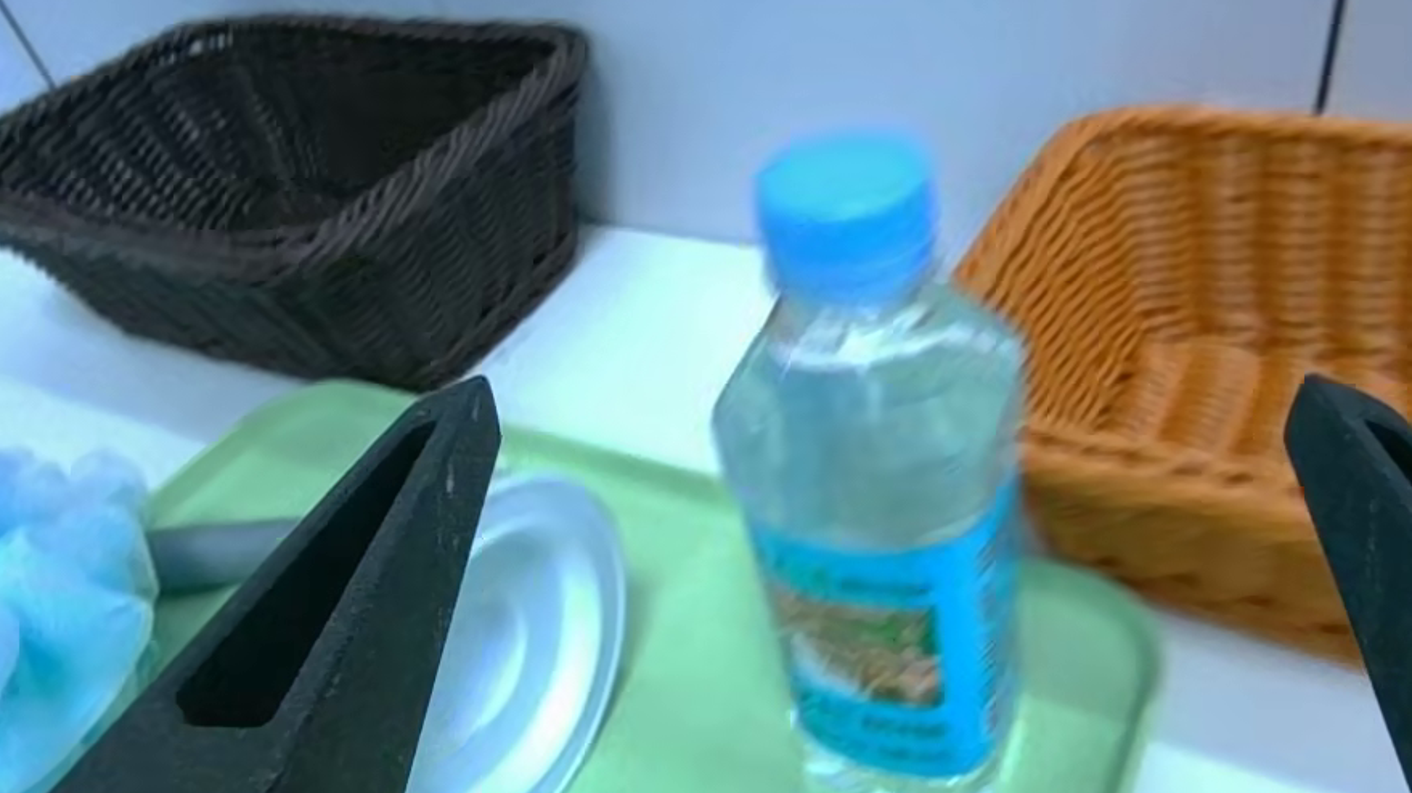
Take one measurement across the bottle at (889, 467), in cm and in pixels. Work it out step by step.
Real size: about 6.1 cm
Edges: (718, 462), (1019, 472)
Size in pixels = sqrt((1019 - 718)^2 + (472 - 462)^2) = 301 px
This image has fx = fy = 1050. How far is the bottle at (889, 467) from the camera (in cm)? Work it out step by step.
Depth = focal length * real size / size in pixels = 1050 * 6.1 / 301 = 21.3 cm
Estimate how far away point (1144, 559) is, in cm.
30.6
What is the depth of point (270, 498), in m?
0.426
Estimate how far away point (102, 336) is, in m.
0.558
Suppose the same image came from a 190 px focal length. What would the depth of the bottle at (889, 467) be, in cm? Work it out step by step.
Depth = focal length * real size / size in pixels = 190 * 6.1 / 301 = 3.9 cm
